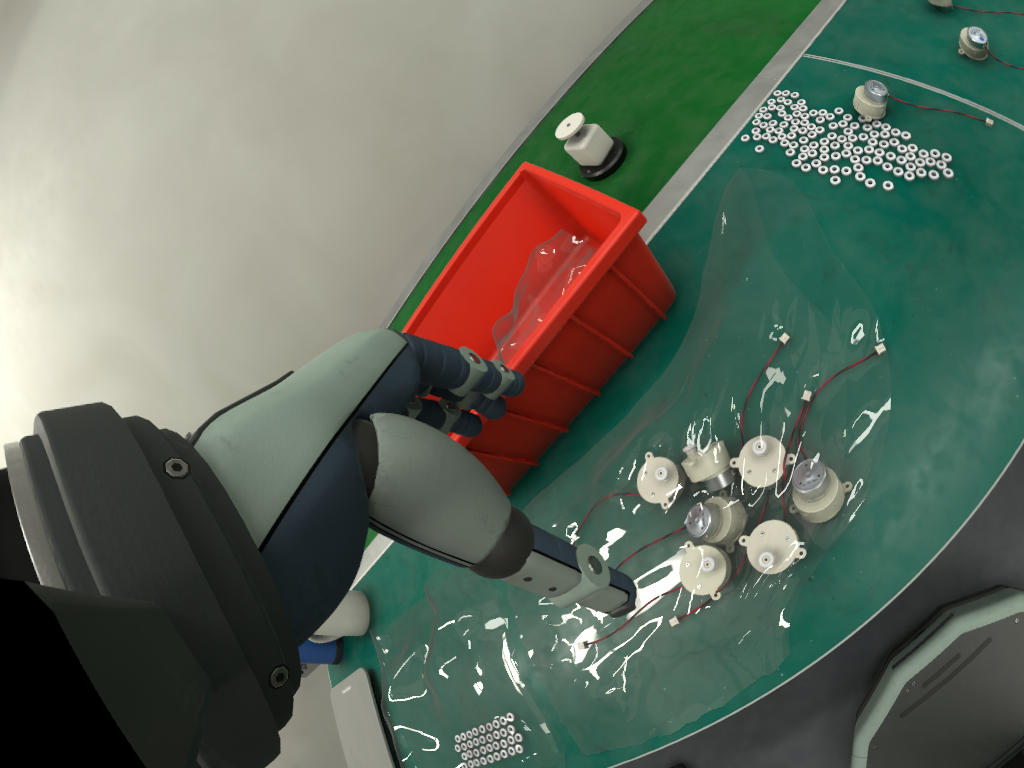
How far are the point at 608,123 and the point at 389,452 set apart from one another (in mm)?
639

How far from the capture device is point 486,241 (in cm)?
45.3

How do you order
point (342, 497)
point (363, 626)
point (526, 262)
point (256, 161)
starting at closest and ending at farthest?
point (342, 497) < point (526, 262) < point (363, 626) < point (256, 161)

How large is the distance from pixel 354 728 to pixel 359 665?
11.2 centimetres

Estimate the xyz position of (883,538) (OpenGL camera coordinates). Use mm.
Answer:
(237, -99, -185)

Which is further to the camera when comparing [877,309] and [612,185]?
[612,185]

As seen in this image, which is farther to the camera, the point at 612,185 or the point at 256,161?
the point at 256,161

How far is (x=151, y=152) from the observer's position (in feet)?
1.734

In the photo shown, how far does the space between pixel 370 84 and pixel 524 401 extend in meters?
0.710

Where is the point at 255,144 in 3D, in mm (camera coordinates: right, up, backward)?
(-494, 461, -625)

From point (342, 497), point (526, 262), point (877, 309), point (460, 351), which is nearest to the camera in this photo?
point (342, 497)

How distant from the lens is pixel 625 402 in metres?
0.378

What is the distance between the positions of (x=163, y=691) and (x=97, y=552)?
0.023 meters

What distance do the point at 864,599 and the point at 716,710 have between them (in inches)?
5.14

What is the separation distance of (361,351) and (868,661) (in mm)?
1090

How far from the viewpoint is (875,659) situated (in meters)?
0.528

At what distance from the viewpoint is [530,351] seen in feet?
1.030

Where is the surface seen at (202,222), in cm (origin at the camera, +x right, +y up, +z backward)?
(-63.4, 33.1, -66.7)

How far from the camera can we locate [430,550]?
83 mm

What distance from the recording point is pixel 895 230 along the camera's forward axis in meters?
0.223

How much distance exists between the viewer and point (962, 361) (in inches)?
6.67

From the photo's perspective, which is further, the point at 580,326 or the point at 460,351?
the point at 580,326

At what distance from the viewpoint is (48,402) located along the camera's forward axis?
669 millimetres
